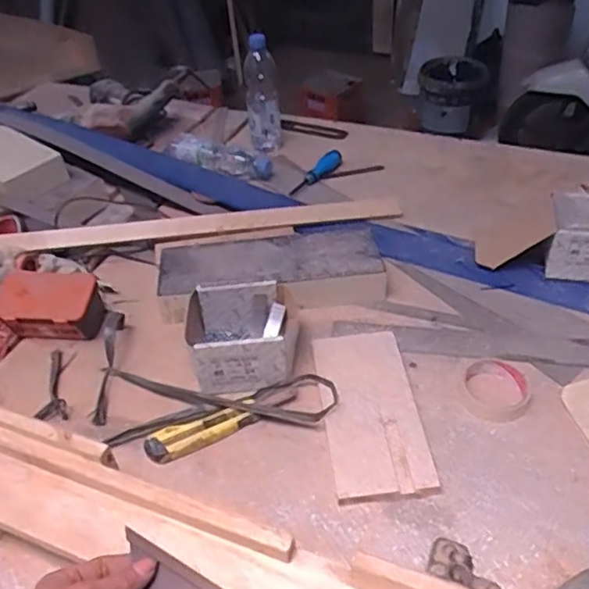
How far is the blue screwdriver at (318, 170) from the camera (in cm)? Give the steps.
Opposite edges: (289, 195), (340, 153)
Physical span across the line of sight ≈ 13.3 cm
Span in pixels = √((340 - 289)² + (195 - 153)²) = 66 px
Focal length ≈ 610 px
Depth = focal length · physical span / span in pixels = 610 · 13.3 / 66 = 122.9 cm
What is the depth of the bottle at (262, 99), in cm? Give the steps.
Opposite edges: (257, 32), (267, 152)
Physical span across the line of sight ≈ 24.9 cm
Span in pixels = √((267 - 257)² + (152 - 32)²) = 120 px
Depth = focal length · physical span / span in pixels = 610 · 24.9 / 120 = 126.6 cm
